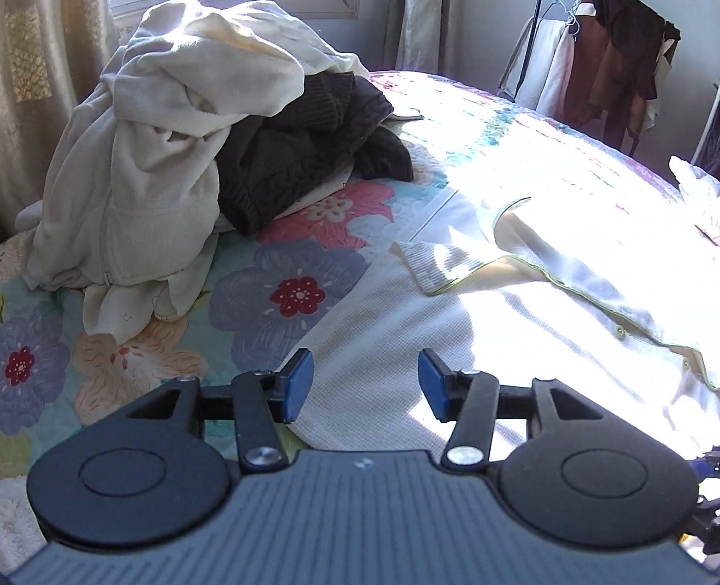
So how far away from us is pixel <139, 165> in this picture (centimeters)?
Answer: approximately 23.5 centimeters
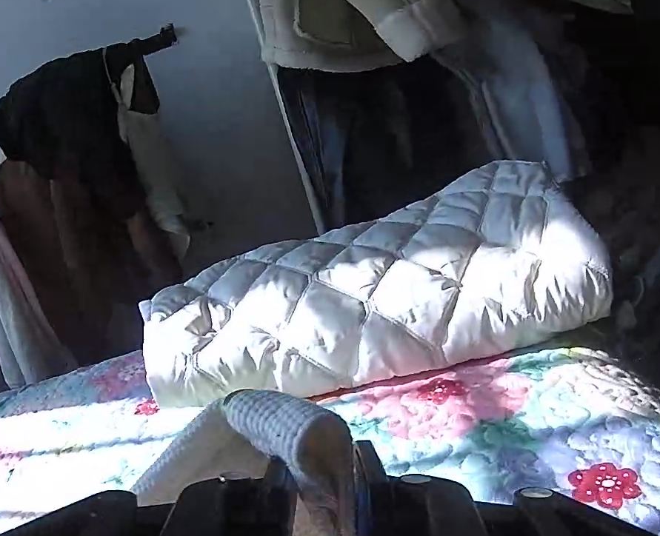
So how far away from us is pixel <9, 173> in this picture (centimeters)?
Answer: approximately 102.3 centimeters
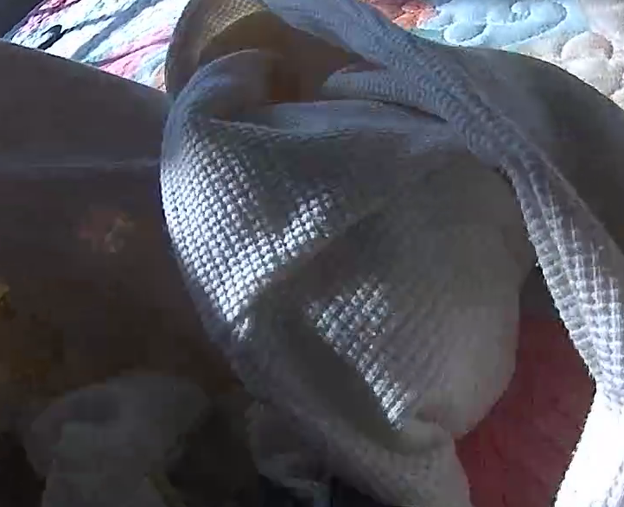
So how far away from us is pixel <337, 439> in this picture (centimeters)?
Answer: approximately 10.1 centimeters
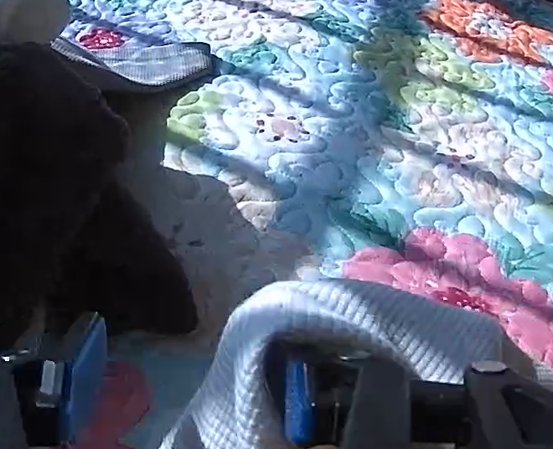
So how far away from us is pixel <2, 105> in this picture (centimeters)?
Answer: approximately 30.5 centimeters
